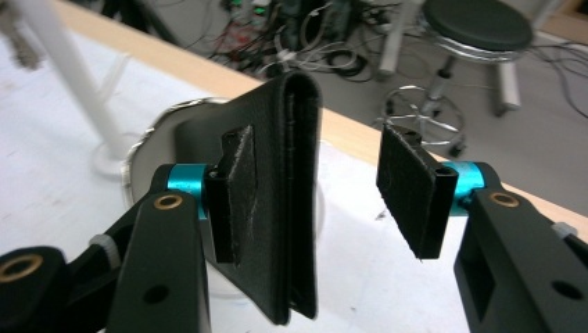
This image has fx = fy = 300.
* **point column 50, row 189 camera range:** 305mm
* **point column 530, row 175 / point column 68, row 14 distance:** 1517mm
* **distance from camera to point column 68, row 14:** 512mm
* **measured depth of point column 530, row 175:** 1188mm
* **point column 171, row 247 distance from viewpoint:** 60mm
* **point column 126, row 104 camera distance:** 383mm
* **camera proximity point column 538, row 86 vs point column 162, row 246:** point column 162, row 246
